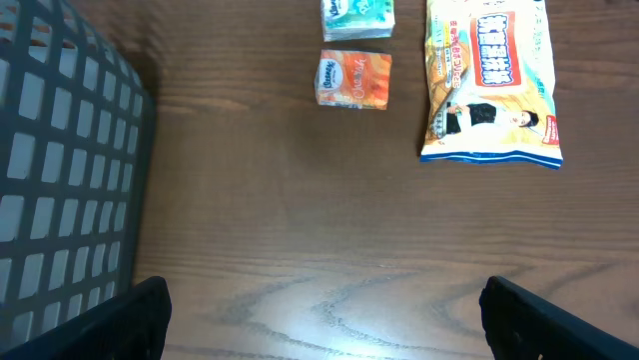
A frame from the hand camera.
The small teal-green packet at pixel [355, 19] sideways from the fingers: how far? Give it in metres. Return JSON. Use signs: + is right. -> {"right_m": 0.035}
The red label at pixel [497, 74] sideways from the fingers: how far? Give it in metres. Return JSON. Count right as positive. -> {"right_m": 0.169}
The small orange packet at pixel [353, 71] sideways from the fingers: how far? Give it in metres. Return JSON. Use signs: + is right. -> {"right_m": 0.032}
